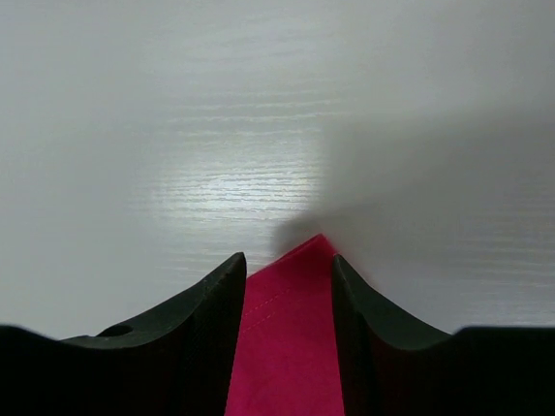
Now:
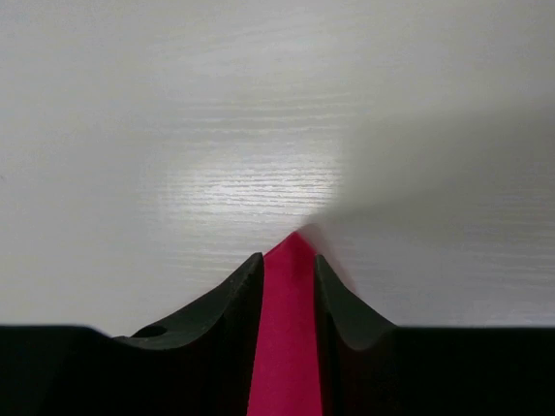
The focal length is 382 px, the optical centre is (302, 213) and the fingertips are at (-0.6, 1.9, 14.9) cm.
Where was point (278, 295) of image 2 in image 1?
[283, 297]
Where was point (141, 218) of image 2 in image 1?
[134, 216]
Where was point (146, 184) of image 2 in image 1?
[139, 179]
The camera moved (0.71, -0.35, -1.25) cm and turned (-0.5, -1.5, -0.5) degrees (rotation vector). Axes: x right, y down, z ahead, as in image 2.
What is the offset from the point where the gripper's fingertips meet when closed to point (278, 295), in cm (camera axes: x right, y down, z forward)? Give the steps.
Same point in image 1: (283, 297)
Lens distortion: small
Corrected for the turn = (283, 297) rotated by (0.5, 1.5, 0.5) degrees = (292, 293)
Disparity in x = 292 - 278 = 14 px
Pixels from centre = 292 - 302 = -10 px
Depth = (focal length * move right - pixels from centre * move ahead) / disparity = (382 * 0.71 - (-10) * (-1.25)) / 14 = (271.22 - 12.5) / 14 = 258.72 / 14 = 18.5 cm
Right of the camera = (x - centre x) * depth / focal length = (278 - 302) * 18.5 / 382 = -1.2 cm
Down from the camera = (y - centre y) * depth / focal length = (295 - 213) * 18.5 / 382 = 4.0 cm
From the fingertips = (right, down, depth) - fingertips = (-1.2, 4.0, 18.5) - (-0.6, 1.9, 14.9) = (-0.6, 2.1, 3.6) cm
Would the fingertips close on that exact spot? no
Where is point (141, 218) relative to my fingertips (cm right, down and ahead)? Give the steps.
Same point in image 1: (134, 216)
Lens distortion: small
Corrected for the turn = (134, 216) rotated by (0.5, 1.5, 0.5) degrees = (146, 211)
Disparity in y = 211 - 218 = -7 px, too small to triangulate
Estimated depth: about 19.8 cm
Right of the camera = (x - centre x) * depth / focal length = (141 - 302) * 19.8 / 382 = -8.3 cm
Down from the camera = (y - centre y) * depth / focal length = (218 - 213) * 19.8 / 382 = 0.3 cm
From the fingertips = (right, down, depth) - fingertips = (-8.3, 0.3, 19.8) - (-0.6, 1.9, 14.9) = (-7.7, -1.6, 4.9) cm
Would the fingertips close on that exact spot? no
